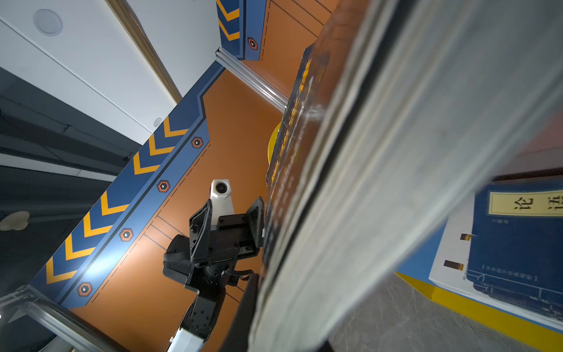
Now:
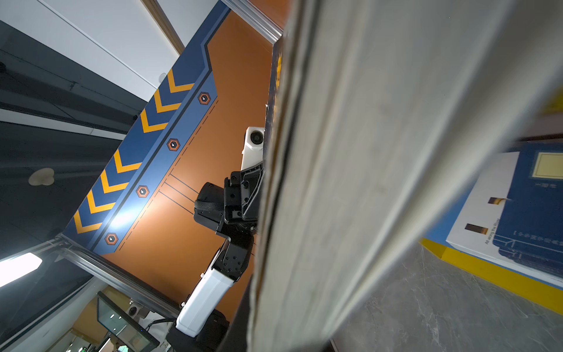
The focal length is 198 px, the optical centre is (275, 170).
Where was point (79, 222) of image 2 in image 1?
[51, 270]
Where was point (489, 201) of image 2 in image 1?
[461, 238]
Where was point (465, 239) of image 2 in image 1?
[445, 276]
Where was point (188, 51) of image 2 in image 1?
[185, 100]
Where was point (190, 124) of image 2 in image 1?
[182, 166]
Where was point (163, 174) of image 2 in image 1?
[150, 216]
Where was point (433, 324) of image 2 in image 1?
out of view
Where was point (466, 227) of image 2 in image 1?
[445, 264]
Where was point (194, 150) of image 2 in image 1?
[184, 191]
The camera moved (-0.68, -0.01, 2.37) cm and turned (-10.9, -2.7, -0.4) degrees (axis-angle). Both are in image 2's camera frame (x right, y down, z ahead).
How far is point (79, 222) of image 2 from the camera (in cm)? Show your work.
Match in image 1: (51, 270)
Lens distortion: small, but non-square pixels can throw off triangulation
Depth by eye ≈ 71.1 cm
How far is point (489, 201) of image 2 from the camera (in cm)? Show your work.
Match in image 1: (461, 238)
Lens distortion: small
Without the rotation = (461, 238) rotated by (10.9, 2.7, 0.4) degrees = (470, 201)
Shift in x = 470 - 489 = -19 px
Pixels from centre = 470 - 275 = 195 px
Depth = (focal length * move right - pixels from centre * move ahead) / shift = (198 * (-0.68) - 195 * 2.37) / (-19) = (-134.64 - 462.15) / (-19) = -596.79 / (-19) = 31.4 cm
